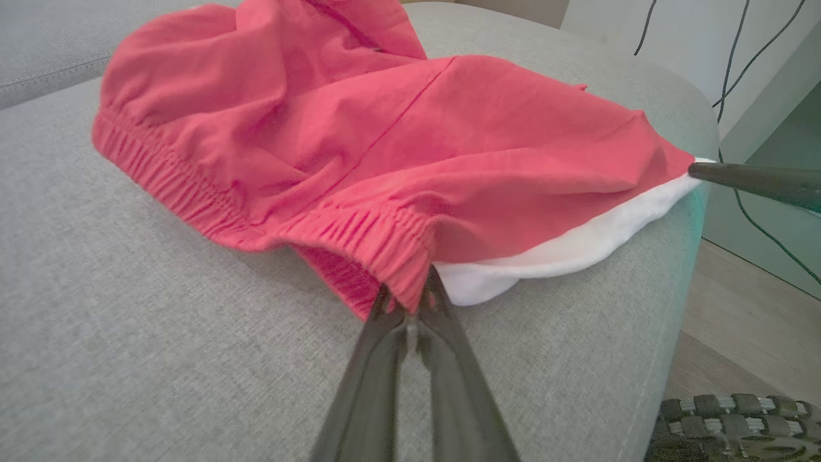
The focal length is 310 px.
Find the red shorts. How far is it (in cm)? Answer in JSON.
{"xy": [385, 147], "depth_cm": 15.2}
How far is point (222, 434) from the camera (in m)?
0.100
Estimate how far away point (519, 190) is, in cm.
14.1
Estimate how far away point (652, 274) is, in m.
0.184
